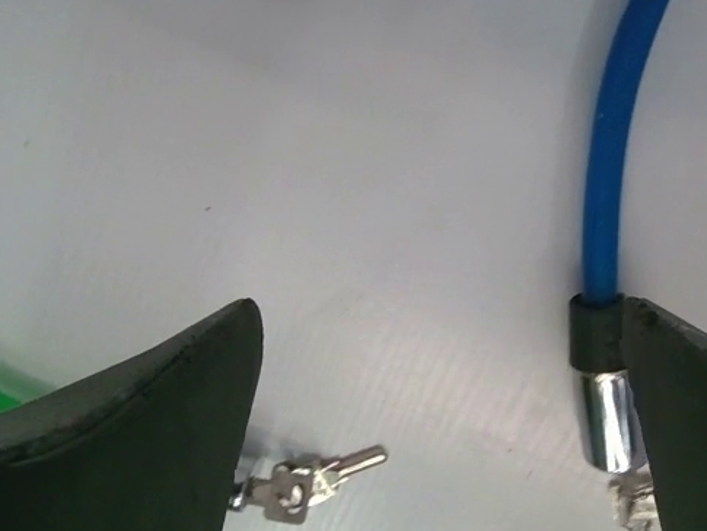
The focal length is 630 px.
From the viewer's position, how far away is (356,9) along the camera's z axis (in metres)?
0.198

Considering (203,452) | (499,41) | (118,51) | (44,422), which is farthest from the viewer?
(118,51)

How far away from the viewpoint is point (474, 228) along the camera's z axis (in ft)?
0.696

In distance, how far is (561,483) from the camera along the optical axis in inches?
9.36

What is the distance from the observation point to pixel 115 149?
9.05 inches

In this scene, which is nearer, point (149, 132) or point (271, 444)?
point (149, 132)

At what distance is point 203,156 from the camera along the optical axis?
0.736 feet

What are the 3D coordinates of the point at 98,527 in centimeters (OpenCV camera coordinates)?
(-3.2, 3.3, 8.7)

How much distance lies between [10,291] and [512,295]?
18.8cm

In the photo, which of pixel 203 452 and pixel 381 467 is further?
pixel 381 467

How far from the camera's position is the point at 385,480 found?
0.253 m

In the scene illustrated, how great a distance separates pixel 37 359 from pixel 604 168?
22.5 cm

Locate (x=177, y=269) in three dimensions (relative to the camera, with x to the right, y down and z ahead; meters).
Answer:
(-0.063, 0.001, 0.240)

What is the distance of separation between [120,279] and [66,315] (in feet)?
0.093

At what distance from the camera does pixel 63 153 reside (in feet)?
0.770

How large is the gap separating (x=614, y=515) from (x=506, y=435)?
5.6cm

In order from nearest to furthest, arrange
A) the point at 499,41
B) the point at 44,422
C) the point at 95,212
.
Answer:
the point at 44,422 < the point at 499,41 < the point at 95,212

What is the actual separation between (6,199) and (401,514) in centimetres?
19.1

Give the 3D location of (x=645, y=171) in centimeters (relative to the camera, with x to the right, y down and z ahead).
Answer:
(9.6, -3.1, 19.4)

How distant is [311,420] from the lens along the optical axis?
25.0cm

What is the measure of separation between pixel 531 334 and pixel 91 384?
158 millimetres

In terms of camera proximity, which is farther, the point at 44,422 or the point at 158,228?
the point at 158,228

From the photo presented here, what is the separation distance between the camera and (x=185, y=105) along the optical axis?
22.0cm
